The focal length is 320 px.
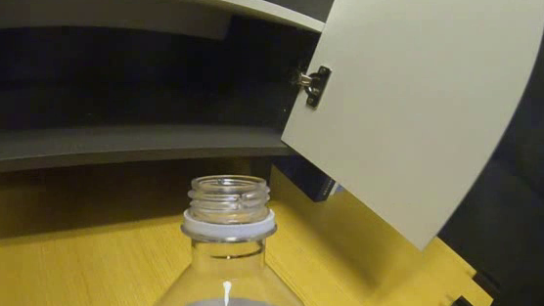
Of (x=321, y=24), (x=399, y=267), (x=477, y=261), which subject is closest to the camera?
(x=321, y=24)

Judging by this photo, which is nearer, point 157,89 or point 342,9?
point 342,9

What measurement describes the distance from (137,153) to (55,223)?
14.2 cm

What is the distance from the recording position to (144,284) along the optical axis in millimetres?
247

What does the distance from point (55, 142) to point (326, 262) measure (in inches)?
13.26

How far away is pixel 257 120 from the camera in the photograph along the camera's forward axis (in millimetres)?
436

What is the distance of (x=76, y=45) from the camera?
40.0 cm

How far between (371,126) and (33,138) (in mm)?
324

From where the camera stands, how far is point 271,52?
0.445 meters

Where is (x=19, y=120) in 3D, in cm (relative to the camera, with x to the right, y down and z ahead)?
(-26.4, -5.4, 25.4)

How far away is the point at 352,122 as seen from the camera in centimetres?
31.7

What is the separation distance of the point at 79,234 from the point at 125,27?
372 mm

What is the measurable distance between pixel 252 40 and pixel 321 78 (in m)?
0.189

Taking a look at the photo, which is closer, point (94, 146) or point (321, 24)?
point (94, 146)

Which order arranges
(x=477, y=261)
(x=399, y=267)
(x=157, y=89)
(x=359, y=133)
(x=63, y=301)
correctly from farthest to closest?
(x=477, y=261) > (x=157, y=89) > (x=399, y=267) > (x=359, y=133) > (x=63, y=301)

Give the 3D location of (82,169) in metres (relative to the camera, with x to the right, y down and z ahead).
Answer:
(-0.260, 0.017, 0.377)

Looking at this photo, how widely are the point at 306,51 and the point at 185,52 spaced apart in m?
0.245

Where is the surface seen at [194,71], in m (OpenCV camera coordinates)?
(-0.138, -0.175, 0.551)

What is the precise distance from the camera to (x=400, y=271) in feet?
1.276

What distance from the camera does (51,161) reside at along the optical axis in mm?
215

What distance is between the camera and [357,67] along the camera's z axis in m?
0.315

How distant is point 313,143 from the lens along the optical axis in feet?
1.154

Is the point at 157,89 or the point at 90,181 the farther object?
the point at 157,89
